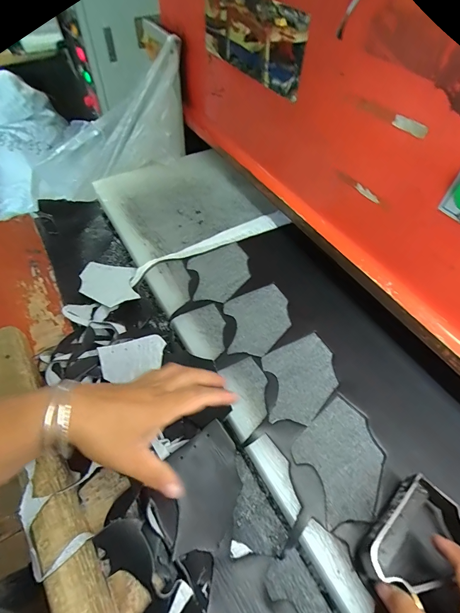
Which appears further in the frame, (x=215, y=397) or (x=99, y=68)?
(x=99, y=68)

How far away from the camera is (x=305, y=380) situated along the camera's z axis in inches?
17.92

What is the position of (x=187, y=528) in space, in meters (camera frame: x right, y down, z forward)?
(-0.047, 0.241, 0.361)

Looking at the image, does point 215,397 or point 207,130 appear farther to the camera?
point 207,130

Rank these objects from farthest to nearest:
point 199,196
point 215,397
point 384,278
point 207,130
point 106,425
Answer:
point 207,130
point 199,196
point 384,278
point 215,397
point 106,425

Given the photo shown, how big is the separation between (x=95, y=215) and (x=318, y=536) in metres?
0.646

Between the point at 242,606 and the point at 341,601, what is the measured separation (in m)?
0.097

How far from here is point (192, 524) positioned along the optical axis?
14.41 inches

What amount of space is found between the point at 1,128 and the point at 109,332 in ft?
2.586

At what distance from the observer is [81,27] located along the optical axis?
0.907 m

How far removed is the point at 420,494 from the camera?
349mm

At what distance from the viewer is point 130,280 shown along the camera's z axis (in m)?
0.570

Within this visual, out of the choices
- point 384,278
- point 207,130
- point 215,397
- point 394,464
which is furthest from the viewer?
point 207,130

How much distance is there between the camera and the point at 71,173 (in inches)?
34.85

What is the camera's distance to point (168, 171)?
0.710m

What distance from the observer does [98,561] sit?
0.337 meters

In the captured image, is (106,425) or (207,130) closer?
(106,425)

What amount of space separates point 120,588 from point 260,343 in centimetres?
31.5

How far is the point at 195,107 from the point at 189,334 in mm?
567

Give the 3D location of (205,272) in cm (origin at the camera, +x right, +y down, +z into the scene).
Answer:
(-4.1, -5.8, 56.7)

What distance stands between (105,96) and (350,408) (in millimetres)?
1316

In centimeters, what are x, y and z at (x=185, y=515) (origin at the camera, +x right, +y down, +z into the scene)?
(-5.0, 23.2, 36.8)

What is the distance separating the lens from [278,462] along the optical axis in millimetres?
392
